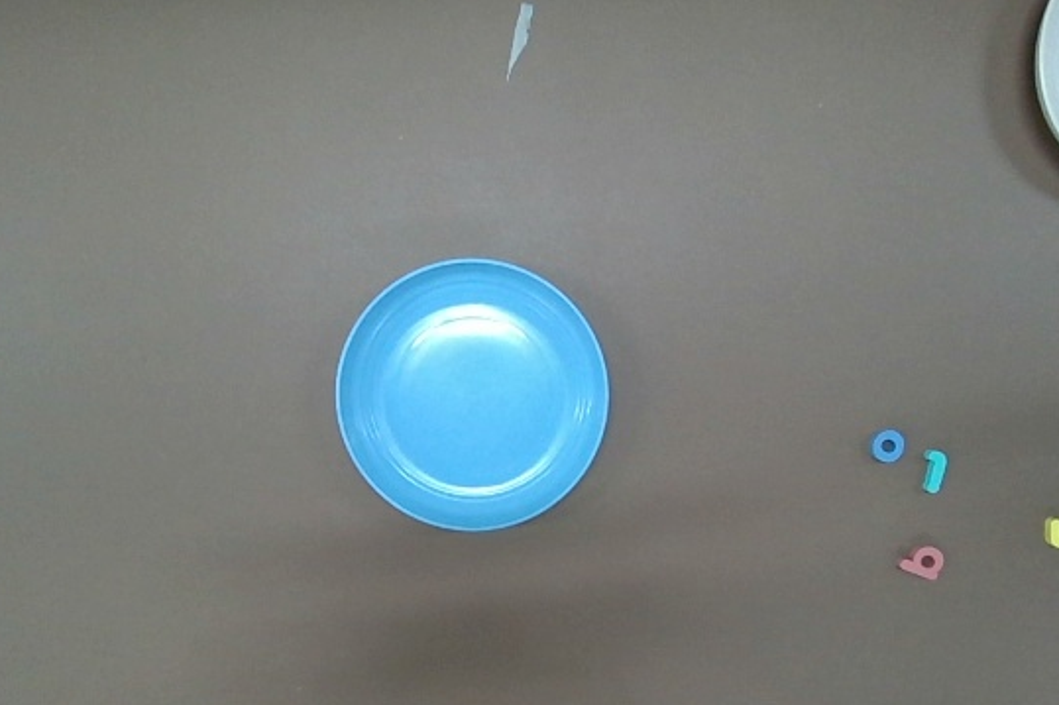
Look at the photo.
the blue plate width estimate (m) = 0.20
